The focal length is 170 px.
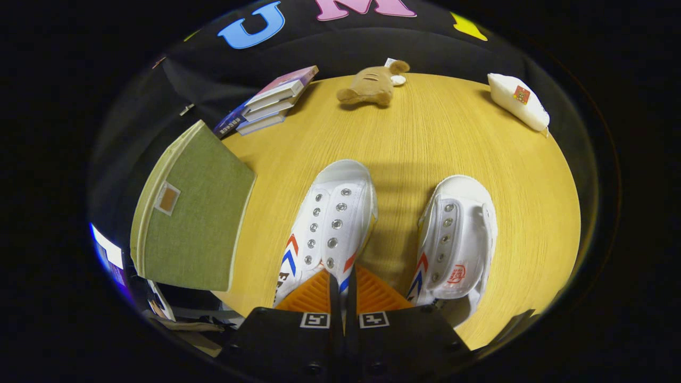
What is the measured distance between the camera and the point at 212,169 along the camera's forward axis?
213 mm

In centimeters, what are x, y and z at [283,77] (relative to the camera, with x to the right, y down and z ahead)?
(-20.4, -45.8, 41.7)

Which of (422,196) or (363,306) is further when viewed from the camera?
(422,196)

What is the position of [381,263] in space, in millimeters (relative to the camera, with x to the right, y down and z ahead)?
(42, 86, 186)

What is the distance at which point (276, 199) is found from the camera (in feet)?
0.905

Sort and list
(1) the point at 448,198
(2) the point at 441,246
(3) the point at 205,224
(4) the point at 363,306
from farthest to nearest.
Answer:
(3) the point at 205,224 > (1) the point at 448,198 > (2) the point at 441,246 > (4) the point at 363,306

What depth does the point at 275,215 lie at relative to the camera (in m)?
0.261

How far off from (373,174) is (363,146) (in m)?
0.068

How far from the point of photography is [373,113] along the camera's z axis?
31.7cm

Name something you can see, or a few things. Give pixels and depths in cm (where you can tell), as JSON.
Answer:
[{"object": "brown plush toy", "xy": [373, 85], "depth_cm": 29.6}, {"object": "wooden table", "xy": [426, 133], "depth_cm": 25.4}, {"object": "white pouch", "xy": [518, 101]}, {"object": "green fabric storage box", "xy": [197, 213], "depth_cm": 18.7}]

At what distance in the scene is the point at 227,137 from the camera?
494mm

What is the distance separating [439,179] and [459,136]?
4.51 inches

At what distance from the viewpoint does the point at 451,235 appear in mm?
124

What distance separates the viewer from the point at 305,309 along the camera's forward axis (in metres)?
0.079

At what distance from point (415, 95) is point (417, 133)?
0.571ft

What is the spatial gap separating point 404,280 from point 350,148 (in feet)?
0.786

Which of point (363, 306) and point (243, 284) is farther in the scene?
point (243, 284)

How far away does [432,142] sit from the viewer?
0.242m
